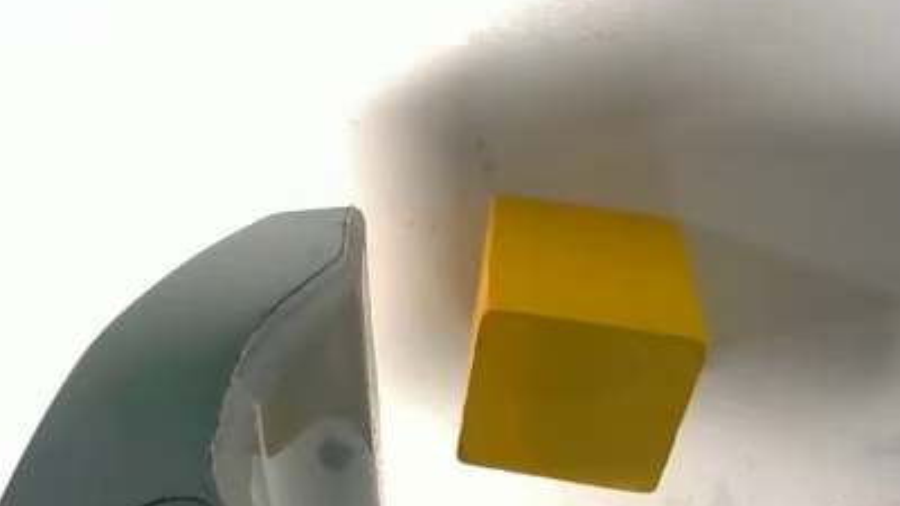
Verify: width of the yellow cube > 6 cm?
a: Yes
b: No
Answer: b
